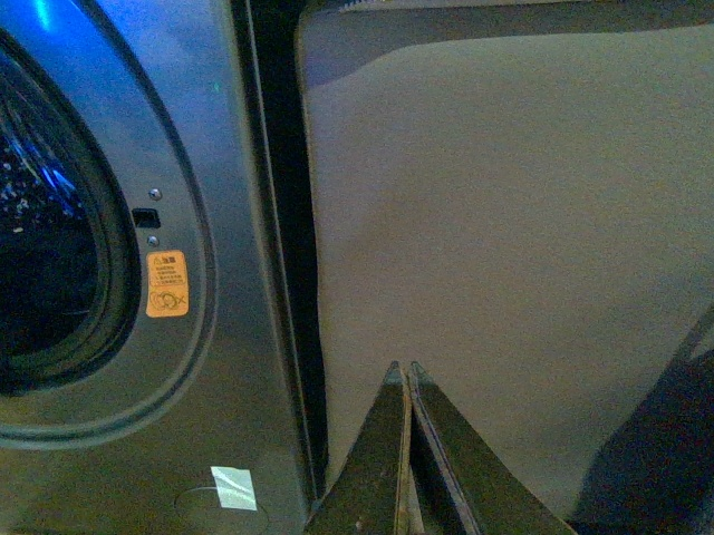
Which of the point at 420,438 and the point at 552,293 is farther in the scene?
the point at 552,293

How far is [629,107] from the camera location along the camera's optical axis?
0.851 feet

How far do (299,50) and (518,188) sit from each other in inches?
6.42

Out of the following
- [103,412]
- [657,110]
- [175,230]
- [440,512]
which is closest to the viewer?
[440,512]

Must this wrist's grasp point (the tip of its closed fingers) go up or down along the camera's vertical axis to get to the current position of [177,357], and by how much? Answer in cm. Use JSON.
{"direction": "down", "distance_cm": 5.0}

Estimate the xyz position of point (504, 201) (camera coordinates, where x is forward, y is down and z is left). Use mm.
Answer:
(297, -48, -99)

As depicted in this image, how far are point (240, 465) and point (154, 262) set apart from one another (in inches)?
9.28

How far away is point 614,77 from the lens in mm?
252

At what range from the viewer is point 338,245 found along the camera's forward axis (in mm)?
331

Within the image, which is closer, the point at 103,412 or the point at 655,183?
the point at 655,183

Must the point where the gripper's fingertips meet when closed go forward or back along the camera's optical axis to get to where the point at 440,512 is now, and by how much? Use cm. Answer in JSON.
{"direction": "back", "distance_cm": 3.1}

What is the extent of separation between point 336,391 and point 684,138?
0.328m

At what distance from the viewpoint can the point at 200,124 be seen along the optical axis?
0.271 meters

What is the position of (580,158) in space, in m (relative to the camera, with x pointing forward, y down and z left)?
(0.277, -0.072, -0.140)

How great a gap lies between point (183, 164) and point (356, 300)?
0.527 ft

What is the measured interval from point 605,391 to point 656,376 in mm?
42

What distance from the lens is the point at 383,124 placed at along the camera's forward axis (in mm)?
278

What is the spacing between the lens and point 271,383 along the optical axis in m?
0.386

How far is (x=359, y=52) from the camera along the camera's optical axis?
0.853ft

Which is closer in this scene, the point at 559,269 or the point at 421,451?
the point at 421,451

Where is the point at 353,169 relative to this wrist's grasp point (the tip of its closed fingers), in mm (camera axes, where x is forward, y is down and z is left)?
(197, -91, 11)

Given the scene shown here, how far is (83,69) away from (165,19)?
64 millimetres

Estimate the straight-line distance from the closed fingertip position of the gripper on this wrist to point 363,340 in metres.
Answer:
0.280

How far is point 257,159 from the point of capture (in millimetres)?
288

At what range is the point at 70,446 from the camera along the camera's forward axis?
0.454 m

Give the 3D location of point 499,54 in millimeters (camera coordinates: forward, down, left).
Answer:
(251, -125, -81)

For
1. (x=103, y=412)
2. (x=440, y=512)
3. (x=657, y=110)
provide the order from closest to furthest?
(x=440, y=512) → (x=657, y=110) → (x=103, y=412)
